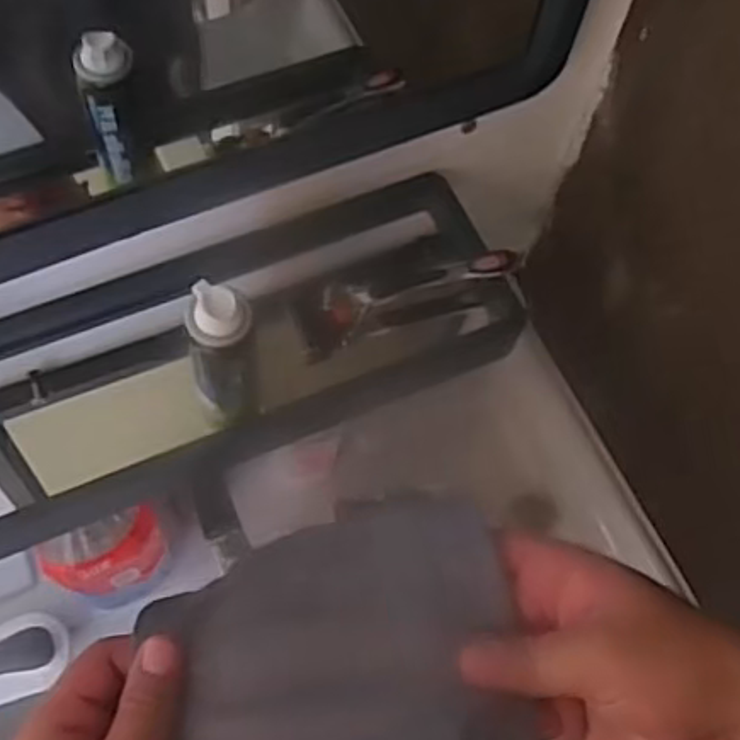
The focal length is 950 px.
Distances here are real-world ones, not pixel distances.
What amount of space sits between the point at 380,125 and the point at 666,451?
1.129ft

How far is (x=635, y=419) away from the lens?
29.15 inches

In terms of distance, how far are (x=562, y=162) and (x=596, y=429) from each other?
0.23 metres

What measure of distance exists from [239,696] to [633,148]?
0.41 metres

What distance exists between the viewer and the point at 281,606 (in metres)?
0.41

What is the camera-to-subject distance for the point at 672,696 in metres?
0.37

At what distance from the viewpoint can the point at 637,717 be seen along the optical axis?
370mm

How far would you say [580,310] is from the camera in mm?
751

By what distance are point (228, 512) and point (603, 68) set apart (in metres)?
0.37

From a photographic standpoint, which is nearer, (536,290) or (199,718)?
(199,718)

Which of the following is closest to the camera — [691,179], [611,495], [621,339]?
[691,179]

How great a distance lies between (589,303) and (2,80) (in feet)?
1.49

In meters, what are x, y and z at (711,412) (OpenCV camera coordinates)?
(0.227, 0.028, 0.636)

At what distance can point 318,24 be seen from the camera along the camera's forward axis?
0.99 meters

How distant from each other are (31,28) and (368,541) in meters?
0.42

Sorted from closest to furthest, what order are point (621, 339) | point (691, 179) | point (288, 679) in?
point (288, 679) < point (691, 179) < point (621, 339)

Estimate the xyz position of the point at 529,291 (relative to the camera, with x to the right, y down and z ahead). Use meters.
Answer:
(0.137, -0.067, 0.812)

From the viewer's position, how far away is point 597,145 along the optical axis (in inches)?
24.99

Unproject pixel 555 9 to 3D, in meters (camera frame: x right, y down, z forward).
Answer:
(0.098, -0.191, 0.498)

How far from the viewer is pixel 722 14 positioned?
0.48 meters

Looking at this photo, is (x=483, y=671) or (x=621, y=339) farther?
(x=621, y=339)

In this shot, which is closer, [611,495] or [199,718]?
[199,718]

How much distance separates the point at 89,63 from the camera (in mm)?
503
